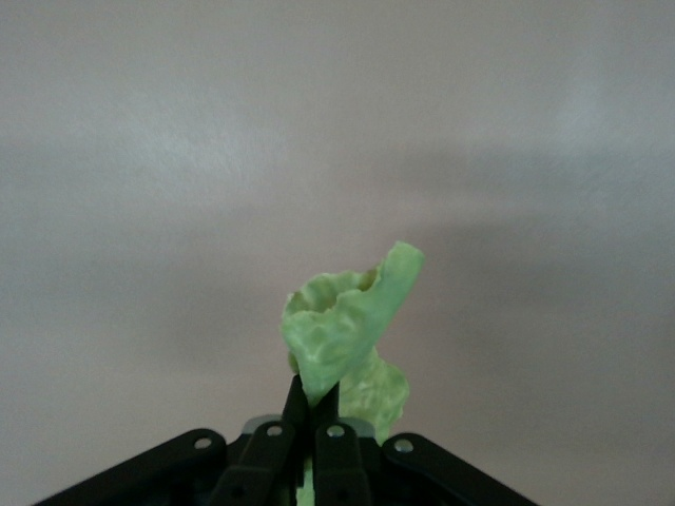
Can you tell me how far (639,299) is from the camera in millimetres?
349

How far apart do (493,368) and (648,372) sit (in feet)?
0.458

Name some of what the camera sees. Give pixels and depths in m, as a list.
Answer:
- lettuce [343, 338]: 0.154 m

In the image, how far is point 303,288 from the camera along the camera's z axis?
0.562 feet

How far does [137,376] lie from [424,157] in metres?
0.321

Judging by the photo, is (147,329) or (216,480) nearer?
(216,480)

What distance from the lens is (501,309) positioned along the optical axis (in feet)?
1.161

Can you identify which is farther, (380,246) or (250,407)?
(250,407)

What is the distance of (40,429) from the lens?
15.34 inches

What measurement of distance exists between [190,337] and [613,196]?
37.8 centimetres

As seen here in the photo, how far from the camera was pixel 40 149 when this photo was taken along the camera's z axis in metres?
0.329

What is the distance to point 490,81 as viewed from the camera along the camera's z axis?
0.312 metres

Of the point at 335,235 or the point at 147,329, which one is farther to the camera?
the point at 147,329

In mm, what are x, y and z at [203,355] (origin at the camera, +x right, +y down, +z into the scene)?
(-125, 89, 369)

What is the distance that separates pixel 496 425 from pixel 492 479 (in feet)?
1.051

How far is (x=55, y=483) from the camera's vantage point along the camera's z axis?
40.4cm

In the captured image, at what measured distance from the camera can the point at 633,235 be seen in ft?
1.105

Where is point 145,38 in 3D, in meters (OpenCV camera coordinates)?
(-0.150, -0.167, 0.309)
